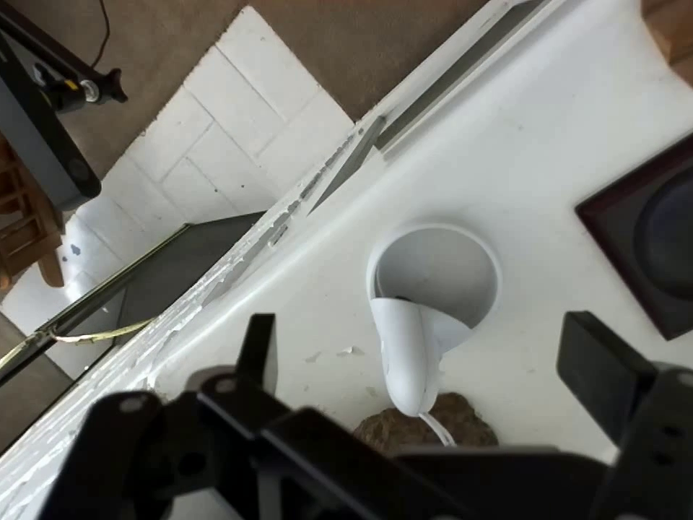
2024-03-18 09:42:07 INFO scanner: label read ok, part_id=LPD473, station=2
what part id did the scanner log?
the part id logged was LPD473.
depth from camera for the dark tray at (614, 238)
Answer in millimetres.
About 342 millimeters.
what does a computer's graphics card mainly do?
it mainly renders the images and video that get shown on the screen.
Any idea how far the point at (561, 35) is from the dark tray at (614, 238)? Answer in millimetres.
About 128 millimeters.
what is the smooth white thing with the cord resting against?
it's leaning on the rim of the round white container.
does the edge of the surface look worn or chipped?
yes, it's pretty chipped
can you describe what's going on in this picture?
a black gripper is open above a white surface with a round white container, a white object with a cord, a rough brown lump and a dark square dish on it. past the chipped edge of the surface you can see the floor, with some white tiles and a brown area.
